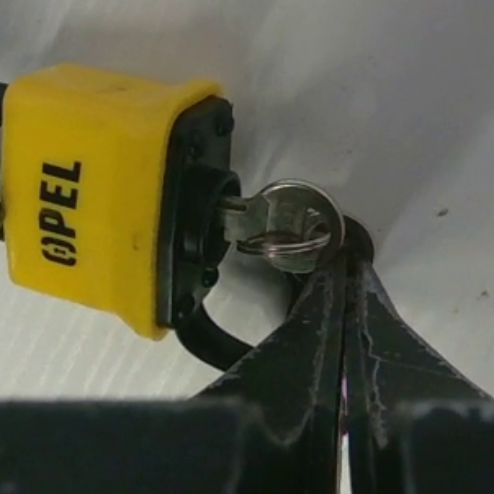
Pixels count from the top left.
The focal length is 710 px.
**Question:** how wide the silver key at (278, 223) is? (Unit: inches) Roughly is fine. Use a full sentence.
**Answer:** The estimated width of the silver key at (278, 223) is 1 inch.

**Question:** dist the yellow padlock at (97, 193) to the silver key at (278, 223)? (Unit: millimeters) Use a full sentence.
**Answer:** Taking depth into account, the yellow padlock at (97, 193) and the silver key at (278, 223) are 37 millimeters apart.

